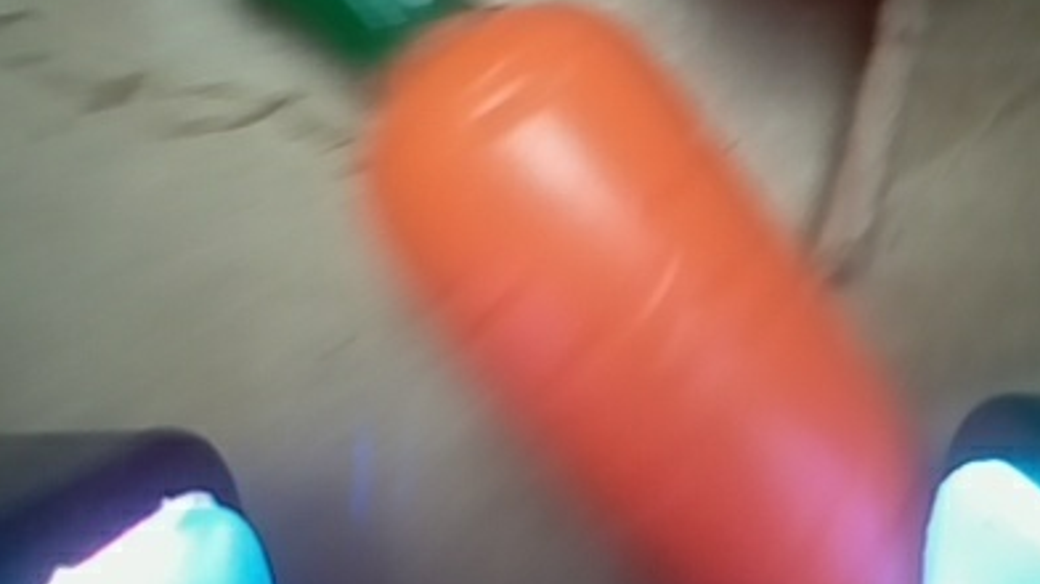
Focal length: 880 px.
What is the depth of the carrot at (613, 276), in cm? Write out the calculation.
Actual size ≈ 2.8 cm
Opposite edges: (472, 381), (743, 181)
Size in pixels = √((743 - 472)² + (381 - 181)²) = 337 px
Depth = focal length × actual size / size in pixels = 880 × 2.8 / 337 = 7.3 cm
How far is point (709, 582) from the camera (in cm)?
6.8
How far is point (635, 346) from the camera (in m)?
0.067
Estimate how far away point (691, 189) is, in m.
0.069
